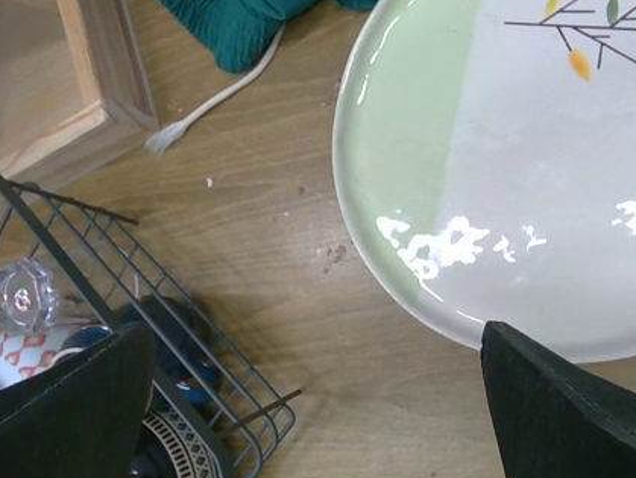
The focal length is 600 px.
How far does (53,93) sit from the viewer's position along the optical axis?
476 millimetres

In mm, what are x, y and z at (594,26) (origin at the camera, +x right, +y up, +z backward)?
(120, 92, -256)

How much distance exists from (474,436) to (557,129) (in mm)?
175

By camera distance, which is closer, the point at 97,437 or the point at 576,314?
the point at 97,437

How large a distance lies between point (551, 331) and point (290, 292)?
175mm

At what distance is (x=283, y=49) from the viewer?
385mm

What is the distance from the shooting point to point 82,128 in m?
0.394

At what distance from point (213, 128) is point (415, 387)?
218 millimetres

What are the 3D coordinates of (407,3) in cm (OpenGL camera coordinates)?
(4.5, 11.6, -29.7)

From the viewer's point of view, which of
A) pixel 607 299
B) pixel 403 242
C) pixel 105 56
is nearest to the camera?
pixel 607 299

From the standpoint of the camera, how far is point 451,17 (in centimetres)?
28.7

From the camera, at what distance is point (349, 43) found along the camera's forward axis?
36.5 cm

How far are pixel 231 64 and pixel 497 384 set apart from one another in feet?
0.999

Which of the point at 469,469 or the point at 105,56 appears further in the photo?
the point at 105,56

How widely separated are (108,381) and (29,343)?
0.336 meters

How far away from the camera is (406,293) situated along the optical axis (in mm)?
291

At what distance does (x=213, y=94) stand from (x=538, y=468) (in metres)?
0.354

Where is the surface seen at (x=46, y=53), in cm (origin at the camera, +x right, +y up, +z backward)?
(-21.4, 14.6, -48.0)

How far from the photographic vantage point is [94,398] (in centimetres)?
11.5

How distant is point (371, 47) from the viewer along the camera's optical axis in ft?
0.999

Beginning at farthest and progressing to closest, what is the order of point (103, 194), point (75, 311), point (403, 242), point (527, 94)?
point (103, 194) > point (75, 311) > point (403, 242) > point (527, 94)

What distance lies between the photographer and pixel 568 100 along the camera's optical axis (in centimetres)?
26.1

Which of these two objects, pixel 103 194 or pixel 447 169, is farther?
pixel 103 194
